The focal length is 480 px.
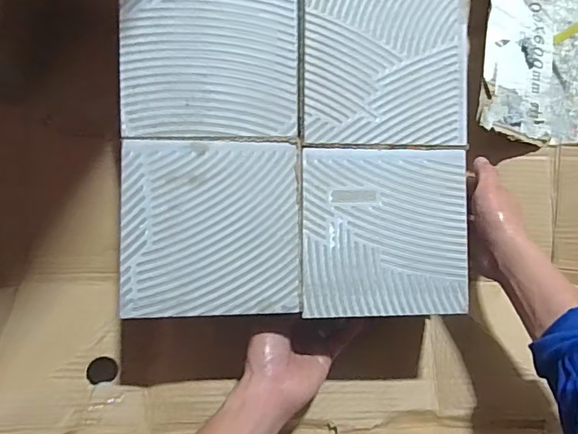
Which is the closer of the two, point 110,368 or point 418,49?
point 418,49

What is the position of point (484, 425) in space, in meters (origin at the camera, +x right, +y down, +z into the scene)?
(0.208, 0.220, 0.498)

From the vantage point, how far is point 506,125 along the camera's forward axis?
507 millimetres

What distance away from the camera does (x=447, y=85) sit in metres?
0.422

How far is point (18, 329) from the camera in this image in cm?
53.5

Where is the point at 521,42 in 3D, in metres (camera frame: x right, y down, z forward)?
(0.272, -0.204, 0.522)

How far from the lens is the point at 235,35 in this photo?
0.431 m

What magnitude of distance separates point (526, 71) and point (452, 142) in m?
0.195

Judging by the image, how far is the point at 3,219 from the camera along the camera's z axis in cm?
56.8

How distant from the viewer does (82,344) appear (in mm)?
536

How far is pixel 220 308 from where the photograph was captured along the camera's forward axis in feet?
1.405

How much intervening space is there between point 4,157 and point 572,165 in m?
0.637

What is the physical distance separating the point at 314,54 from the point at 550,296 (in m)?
0.295

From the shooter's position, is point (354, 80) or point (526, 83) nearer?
point (354, 80)

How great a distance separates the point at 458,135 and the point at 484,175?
0.231 ft

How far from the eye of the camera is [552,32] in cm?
54.8

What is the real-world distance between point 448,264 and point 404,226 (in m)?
0.053

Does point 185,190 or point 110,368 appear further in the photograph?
point 110,368

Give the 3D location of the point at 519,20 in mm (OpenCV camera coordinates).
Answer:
(271, -231, 523)

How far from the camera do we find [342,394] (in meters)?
0.530

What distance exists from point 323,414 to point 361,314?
0.153 meters
